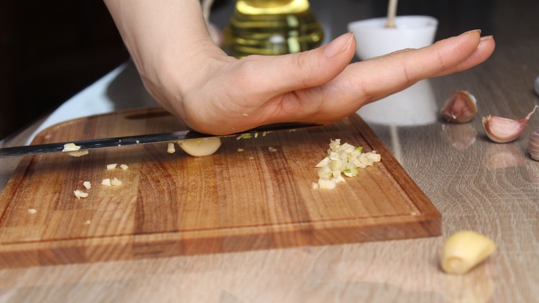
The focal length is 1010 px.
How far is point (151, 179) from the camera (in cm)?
60.2
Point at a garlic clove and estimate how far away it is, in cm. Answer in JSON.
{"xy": [505, 127], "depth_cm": 66.2}
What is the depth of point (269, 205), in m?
0.553
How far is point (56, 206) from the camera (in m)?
0.571
